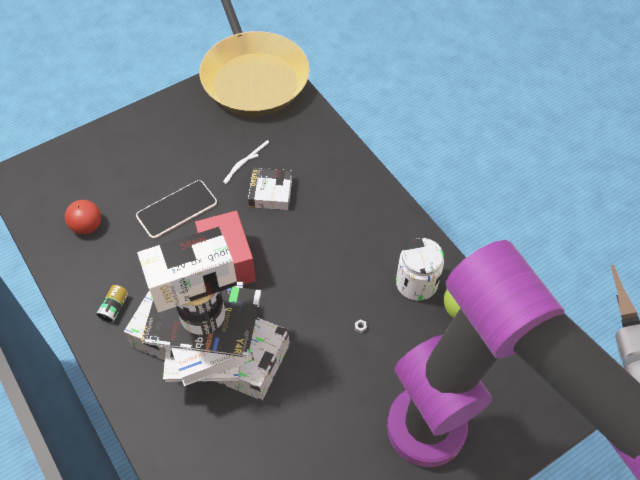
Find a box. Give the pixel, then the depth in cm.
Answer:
(270, 188), 150.3 cm

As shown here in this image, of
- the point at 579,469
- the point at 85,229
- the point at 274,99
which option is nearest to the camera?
the point at 85,229

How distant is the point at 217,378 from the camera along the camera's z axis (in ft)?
4.087

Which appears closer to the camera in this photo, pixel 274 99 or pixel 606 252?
pixel 274 99

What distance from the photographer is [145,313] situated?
1316 millimetres

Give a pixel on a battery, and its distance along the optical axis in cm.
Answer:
[112,303], 136.1 cm

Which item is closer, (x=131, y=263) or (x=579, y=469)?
(x=131, y=263)

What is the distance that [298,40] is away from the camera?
3024 mm

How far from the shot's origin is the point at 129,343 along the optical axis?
1.338m

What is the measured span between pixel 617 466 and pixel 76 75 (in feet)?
7.598

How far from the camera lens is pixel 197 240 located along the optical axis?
43.63 inches

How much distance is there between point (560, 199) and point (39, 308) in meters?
1.760

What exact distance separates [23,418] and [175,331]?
0.259m

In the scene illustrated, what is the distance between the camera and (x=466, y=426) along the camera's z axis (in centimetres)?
124.0

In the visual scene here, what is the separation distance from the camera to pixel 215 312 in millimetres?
1189

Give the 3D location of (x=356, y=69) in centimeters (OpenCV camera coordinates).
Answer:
(14.2, -66.1, 293.9)

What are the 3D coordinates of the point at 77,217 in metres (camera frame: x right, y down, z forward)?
(-0.458, -0.042, 1.430)

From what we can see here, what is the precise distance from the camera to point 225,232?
1.381 metres

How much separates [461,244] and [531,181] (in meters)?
0.377
